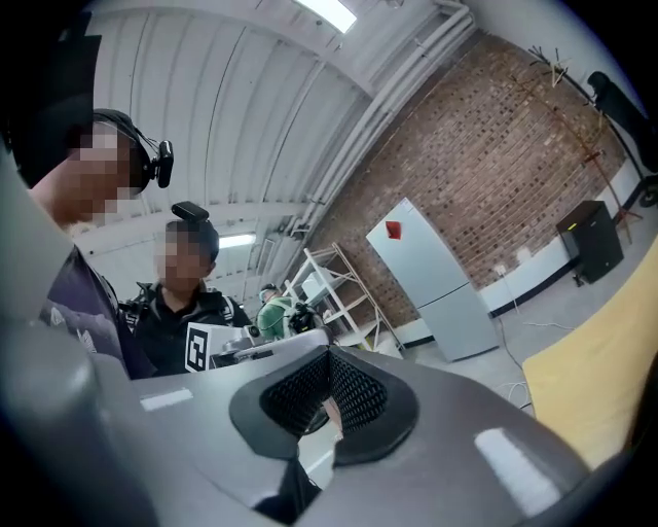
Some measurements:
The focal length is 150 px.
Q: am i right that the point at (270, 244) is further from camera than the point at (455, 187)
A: yep
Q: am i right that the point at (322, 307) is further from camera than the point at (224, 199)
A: yep
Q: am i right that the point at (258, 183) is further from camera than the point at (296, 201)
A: nope
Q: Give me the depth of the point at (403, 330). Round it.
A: 2.0 meters
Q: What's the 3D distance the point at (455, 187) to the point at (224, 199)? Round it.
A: 2.6 meters
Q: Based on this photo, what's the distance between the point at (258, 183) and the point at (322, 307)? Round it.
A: 2.4 meters
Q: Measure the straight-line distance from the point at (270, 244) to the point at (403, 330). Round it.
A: 2.5 meters
